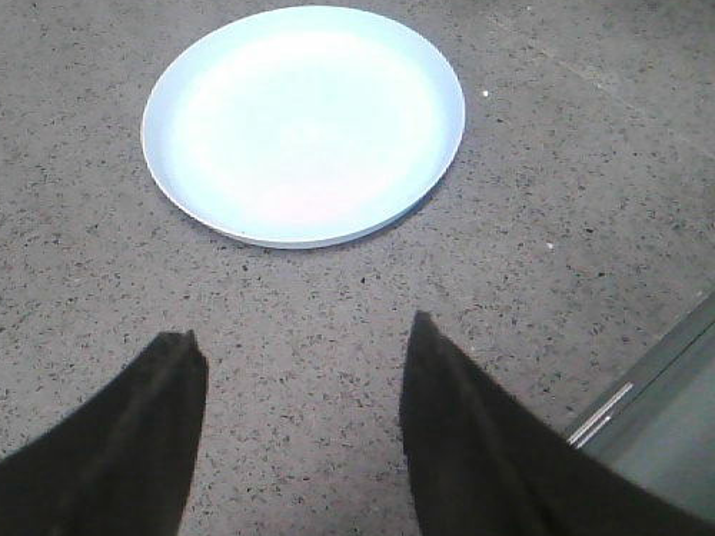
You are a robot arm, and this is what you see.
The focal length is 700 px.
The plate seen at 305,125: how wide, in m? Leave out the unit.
0.180
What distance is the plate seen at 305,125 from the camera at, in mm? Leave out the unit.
412
